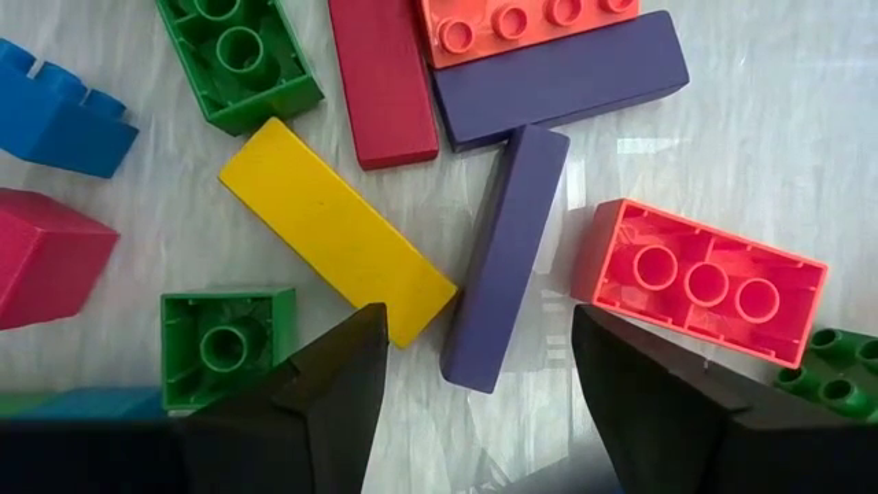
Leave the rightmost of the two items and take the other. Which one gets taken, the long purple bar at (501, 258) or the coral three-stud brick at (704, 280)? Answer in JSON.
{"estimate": "the long purple bar"}
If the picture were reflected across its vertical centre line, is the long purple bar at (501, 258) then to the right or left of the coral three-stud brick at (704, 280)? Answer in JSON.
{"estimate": "right"}
